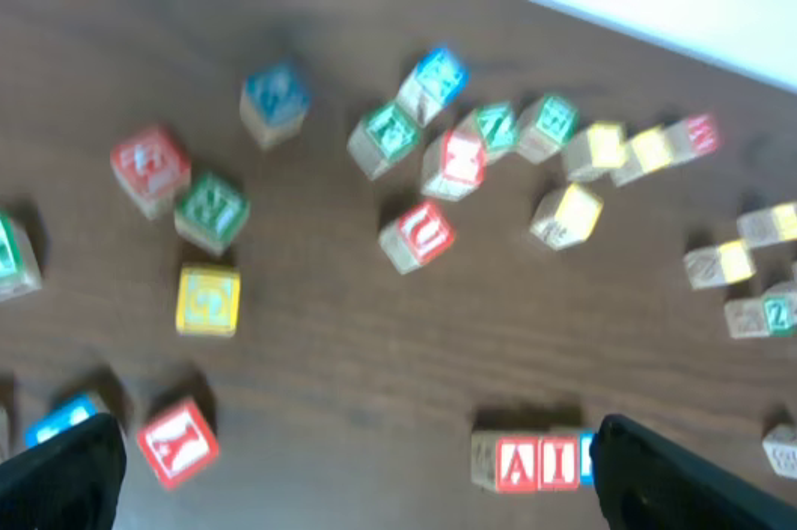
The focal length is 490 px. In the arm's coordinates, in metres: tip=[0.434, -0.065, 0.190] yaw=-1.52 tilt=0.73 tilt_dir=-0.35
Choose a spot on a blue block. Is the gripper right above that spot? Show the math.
Blue block: pixel (276, 91)
Spot straight below the gripper: (236, 396)
Offset right in the image ≈ 0.009 m
Offset up in the image ≈ 0.175 m
Image right, in the arm's axes = (cos(yaw), sin(yaw)) = (cos(-1.52), sin(-1.52)) = (0.051, -0.999)
Image up, in the arm's axes = (-sin(yaw), cos(yaw)) = (0.999, 0.051)
Move = offset right · image right + offset up · image up = 0.009 · (0.051, -0.999) + 0.175 · (0.999, 0.051) = (0.175, 0.000) m
Target = tip + move = (0.434, -0.065) + (0.175, 0.000) = (0.609, -0.065) m
Length of the move = √(0.175² + 0.000²) = 0.175 m
Lined up (within 0.02 m)? 0.175 ≥ 0.02, so no
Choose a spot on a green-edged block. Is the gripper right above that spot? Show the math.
Green-edged block: pixel (211, 211)
Spot straight below the gripper: (236, 396)
Offset right in the image ≈ -0.022 m
Offset up in the image ≈ 0.098 m
Image right, in the arm's axes = (cos(yaw), sin(yaw)) = (cos(-1.52), sin(-1.52)) = (0.051, -0.999)
Image up, in the arm's axes = (-sin(yaw), cos(yaw)) = (0.999, 0.051)
Move = offset right · image right + offset up · image up = -0.022 · (0.051, -0.999) + 0.098 · (0.999, 0.051) = (0.097, 0.027) m
Target = tip + move = (0.434, -0.065) + (0.097, 0.027) = (0.531, -0.038) m
Length of the move = √(0.097² + 0.027²) = 0.101 m
Lined up (within 0.02 m)? 0.101 ≥ 0.02, so no
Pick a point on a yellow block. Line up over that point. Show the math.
Yellow block: pixel (208, 298)
Spot straight below the gripper: (236, 396)
Offset right in the image ≈ -0.020 m
Offset up in the image ≈ 0.051 m
Image right, in the arm's axes = (cos(yaw), sin(yaw)) = (cos(-1.52), sin(-1.52)) = (0.051, -0.999)
Image up, in the arm's axes = (-sin(yaw), cos(yaw)) = (0.999, 0.051)
Move = offset right · image right + offset up · image up = -0.020 · (0.051, -0.999) + 0.051 · (0.999, 0.051) = (0.050, 0.023) m
Target = tip + move = (0.434, -0.065) + (0.050, 0.023) = (0.484, -0.042) m
Length of the move = √(0.050² + 0.023²) = 0.055 m
Already lined up (within 0.02 m)? 0.055 ≥ 0.02, so no
